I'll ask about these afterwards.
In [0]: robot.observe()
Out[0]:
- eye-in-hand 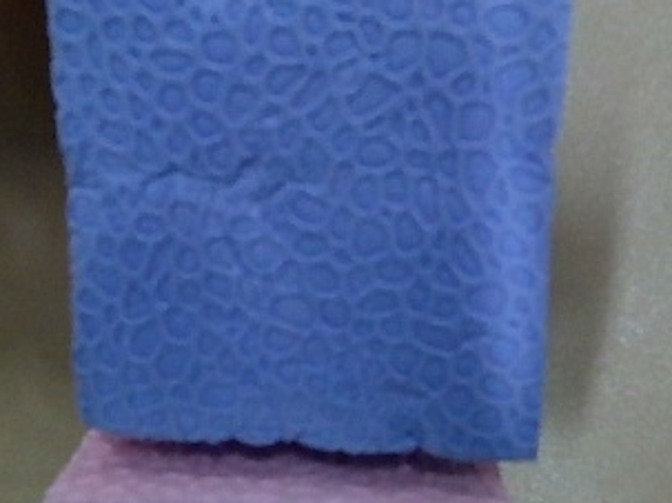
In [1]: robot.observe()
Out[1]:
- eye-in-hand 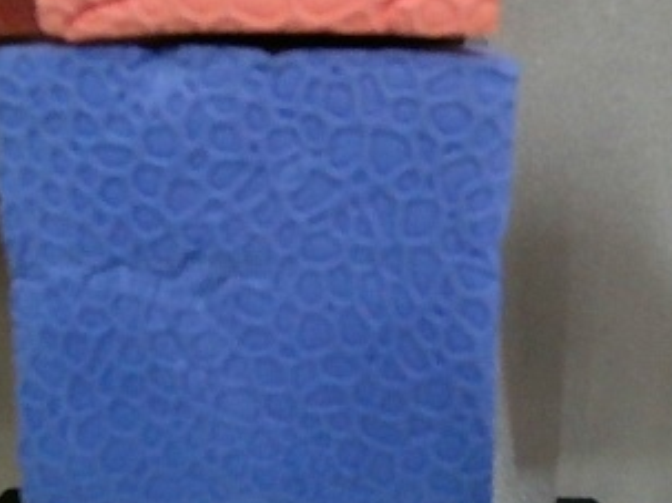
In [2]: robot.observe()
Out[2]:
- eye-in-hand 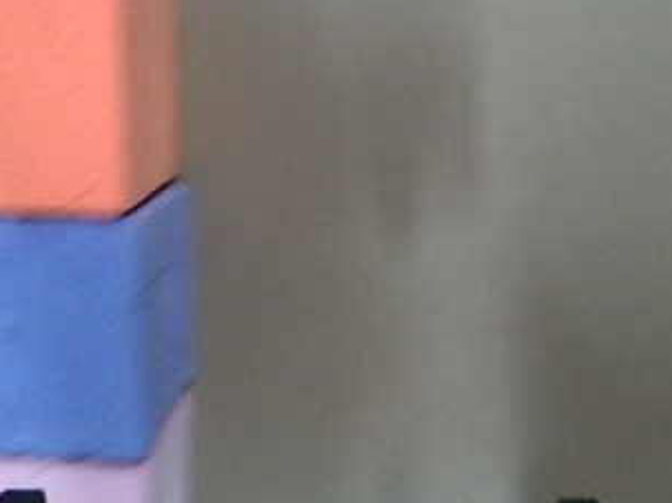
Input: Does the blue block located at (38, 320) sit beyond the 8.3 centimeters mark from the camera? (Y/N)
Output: Y
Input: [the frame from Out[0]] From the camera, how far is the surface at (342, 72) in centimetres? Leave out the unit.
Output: 9.2
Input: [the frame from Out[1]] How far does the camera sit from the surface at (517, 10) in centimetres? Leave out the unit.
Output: 14.1
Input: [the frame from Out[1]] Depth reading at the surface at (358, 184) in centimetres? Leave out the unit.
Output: 9.1
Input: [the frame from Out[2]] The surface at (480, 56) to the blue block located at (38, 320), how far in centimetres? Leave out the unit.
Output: 13.7
